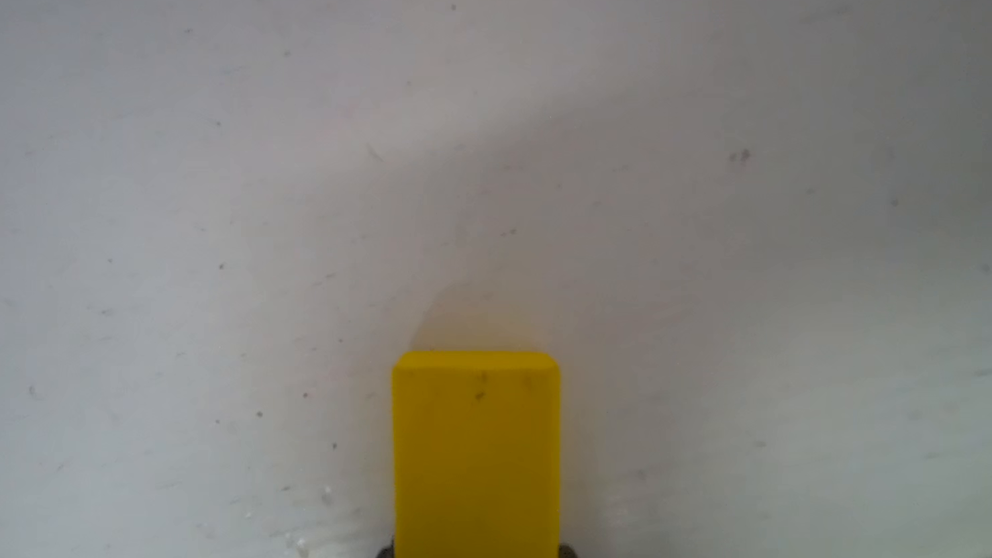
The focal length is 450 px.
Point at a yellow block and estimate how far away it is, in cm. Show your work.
Position in the image: (477, 403)
Edge pixels: (394, 536), (558, 536)
Apparent size = 558 - 394 = 164 px
True size ≈ 2.9 cm
Distance = focal length * true size / apparent size = 450 * 2.9 / 164 = 8.0 cm
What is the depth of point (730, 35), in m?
0.08
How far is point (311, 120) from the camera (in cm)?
8.5
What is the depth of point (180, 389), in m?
0.09
